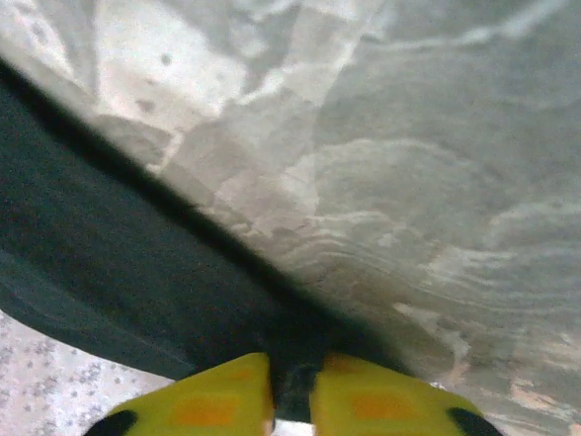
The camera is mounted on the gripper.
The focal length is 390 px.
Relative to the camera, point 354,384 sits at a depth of 72 mm.
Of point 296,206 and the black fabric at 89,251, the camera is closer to point 296,206.
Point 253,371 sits 78 mm from the camera.
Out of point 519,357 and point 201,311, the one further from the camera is point 201,311.
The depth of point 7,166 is 90 mm.
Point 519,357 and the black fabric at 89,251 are 98 mm apart.
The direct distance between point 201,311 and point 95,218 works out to 34 mm.
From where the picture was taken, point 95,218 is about 90 mm away.
